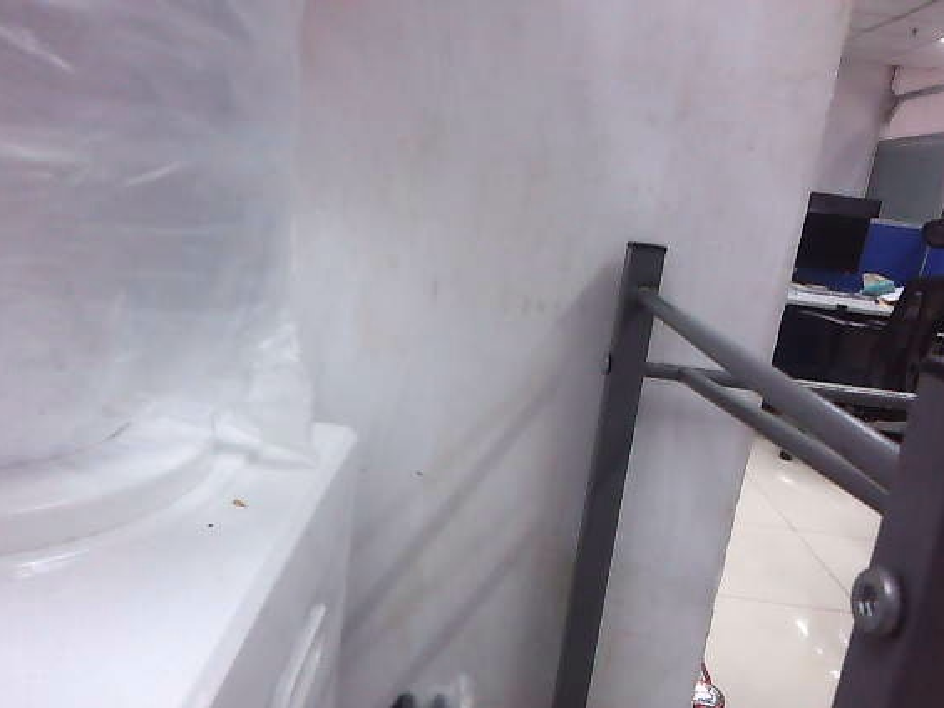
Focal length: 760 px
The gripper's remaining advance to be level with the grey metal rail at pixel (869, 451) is 3 in.
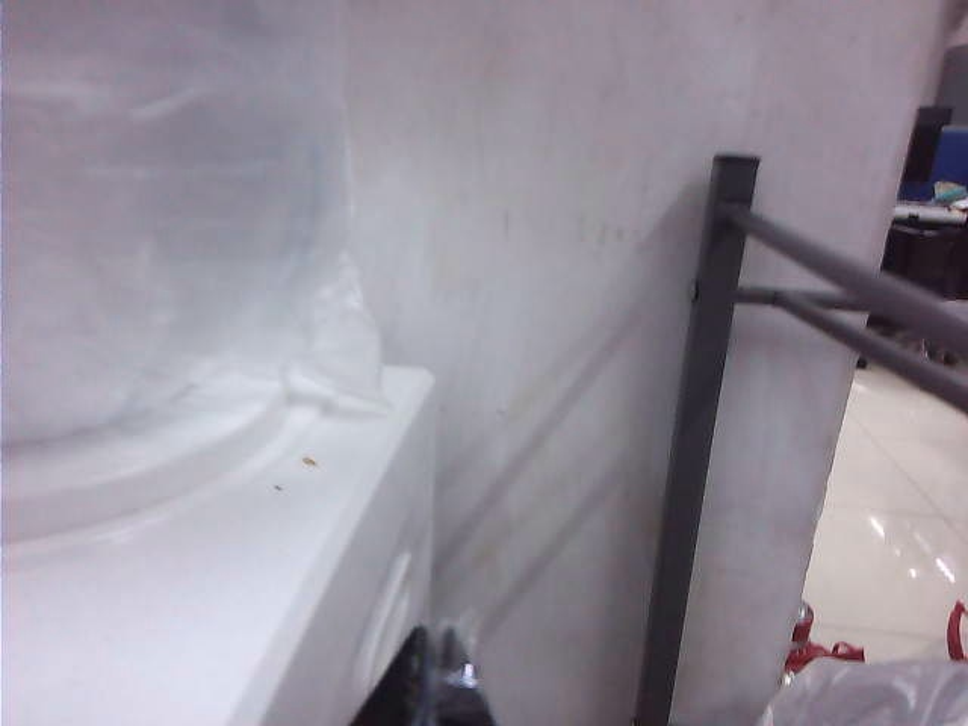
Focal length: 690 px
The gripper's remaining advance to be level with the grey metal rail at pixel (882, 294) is 4 in.
